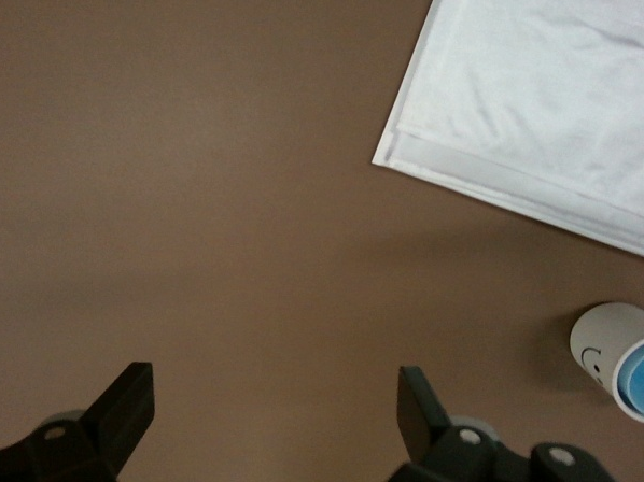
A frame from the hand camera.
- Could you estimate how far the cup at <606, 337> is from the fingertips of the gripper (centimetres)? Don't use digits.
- Forty centimetres.
